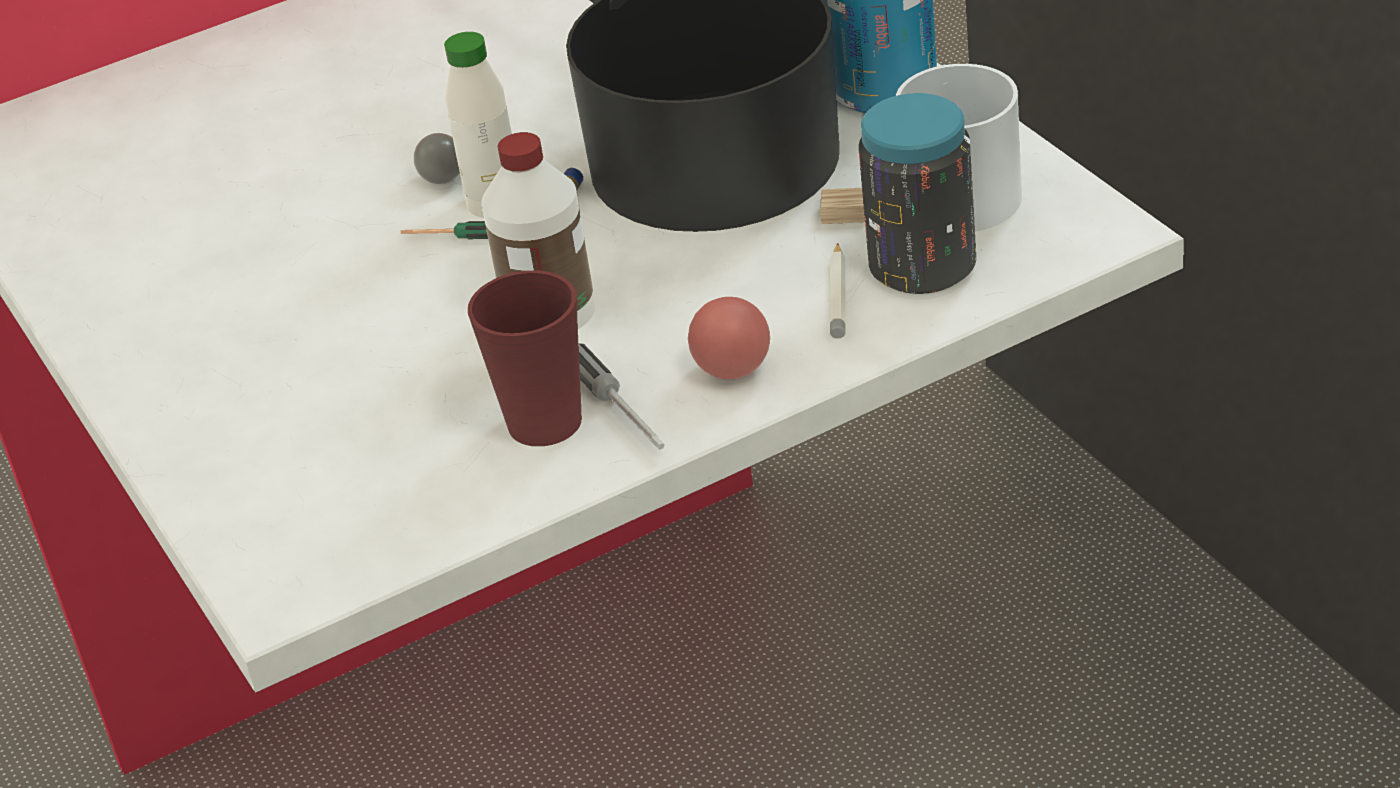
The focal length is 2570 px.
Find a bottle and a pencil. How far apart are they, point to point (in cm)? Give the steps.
Bottle: at (536, 219), depth ≈ 177.5 cm
Pencil: at (837, 293), depth ≈ 182.3 cm
Gap in the image plane ≈ 21.6 cm
Depth gap = 182.3 − 177.5 = 4.8 cm
Total distance = √(gap in the image plane² + depth gap²) = √(21.6² + 4.8²) = 22.1 cm
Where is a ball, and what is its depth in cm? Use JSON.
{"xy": [436, 158], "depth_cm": 198.5}
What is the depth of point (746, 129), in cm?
186.8
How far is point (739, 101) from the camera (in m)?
1.852
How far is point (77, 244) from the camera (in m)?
2.003
